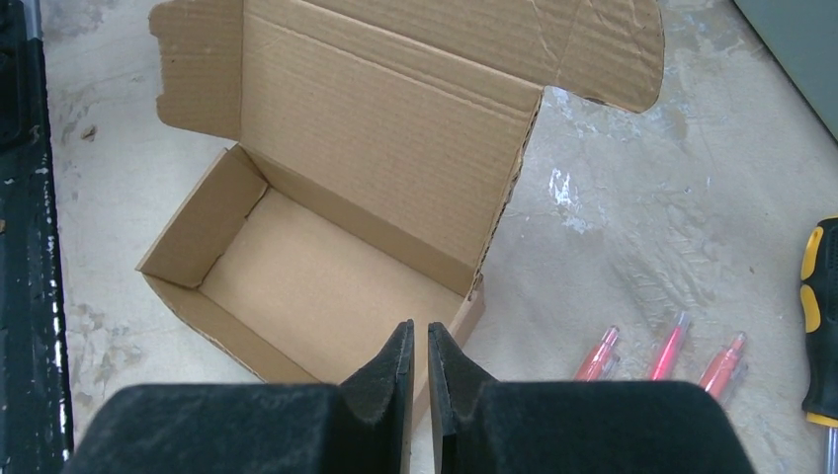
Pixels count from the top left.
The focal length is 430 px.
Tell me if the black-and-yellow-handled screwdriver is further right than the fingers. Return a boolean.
true

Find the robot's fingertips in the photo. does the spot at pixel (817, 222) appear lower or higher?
higher

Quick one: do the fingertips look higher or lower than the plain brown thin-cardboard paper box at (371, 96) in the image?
lower

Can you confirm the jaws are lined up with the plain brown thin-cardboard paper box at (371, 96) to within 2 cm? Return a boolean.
false

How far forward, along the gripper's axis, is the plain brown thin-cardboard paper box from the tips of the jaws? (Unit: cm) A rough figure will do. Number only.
10

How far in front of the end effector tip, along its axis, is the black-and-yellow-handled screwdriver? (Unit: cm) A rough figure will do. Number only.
5

